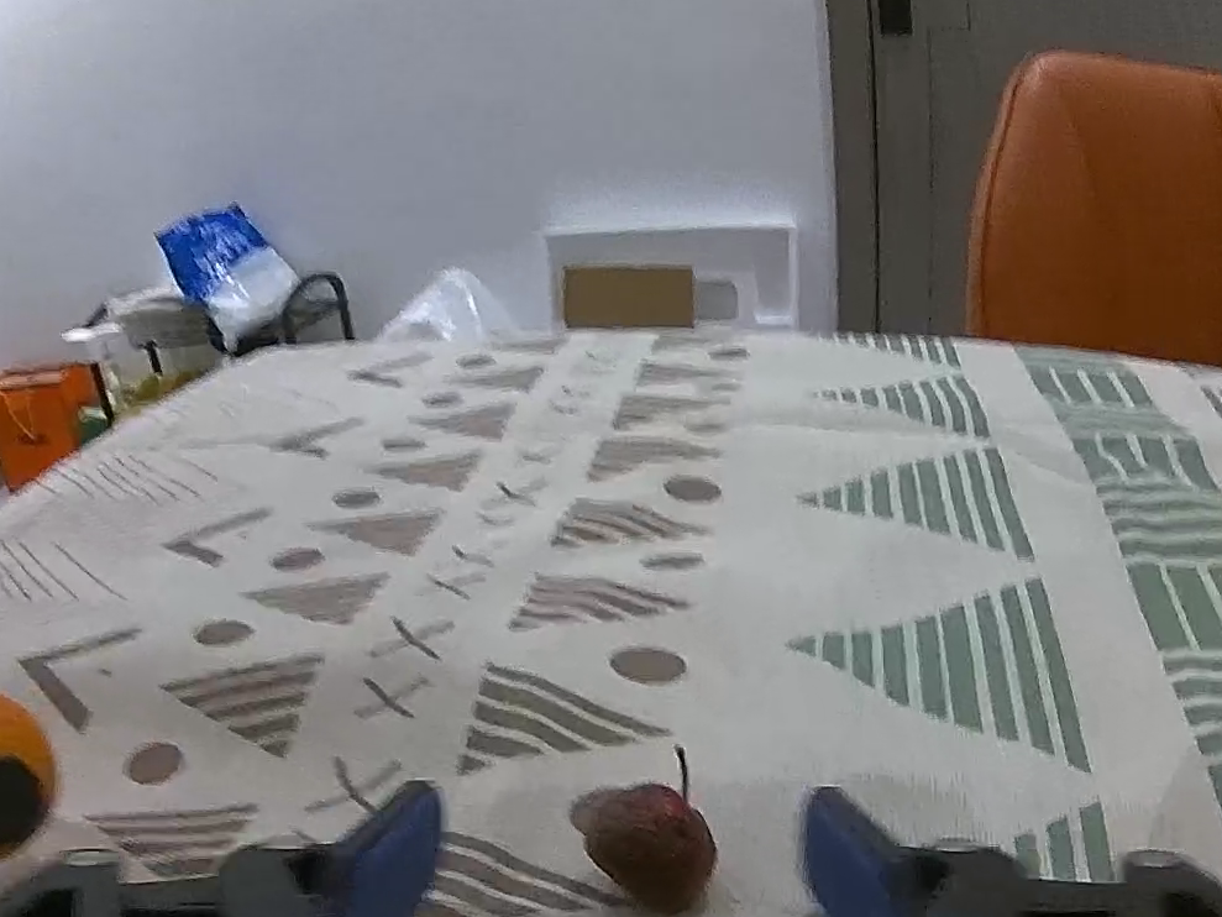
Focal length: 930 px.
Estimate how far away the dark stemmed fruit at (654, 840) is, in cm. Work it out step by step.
Real size ≈ 2.7 cm
Edge pixels: (627, 786), (689, 908)
Apparent size = √((689 − 627)² + (908 − 786)²) = 137 px
Distance = focal length × real size ÷ apparent size = 930 × 2.7 ÷ 137 = 18.3 cm
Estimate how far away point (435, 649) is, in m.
0.241
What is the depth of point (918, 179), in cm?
141.3
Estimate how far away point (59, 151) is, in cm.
178.0
